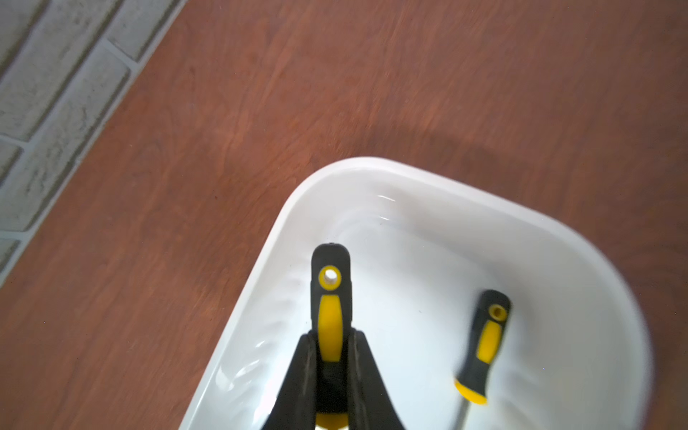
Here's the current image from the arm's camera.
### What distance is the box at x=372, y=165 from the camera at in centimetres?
about 13.2 cm

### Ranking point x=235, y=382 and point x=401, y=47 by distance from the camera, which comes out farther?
point x=401, y=47

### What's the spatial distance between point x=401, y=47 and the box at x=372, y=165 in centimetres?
about 14.7 cm

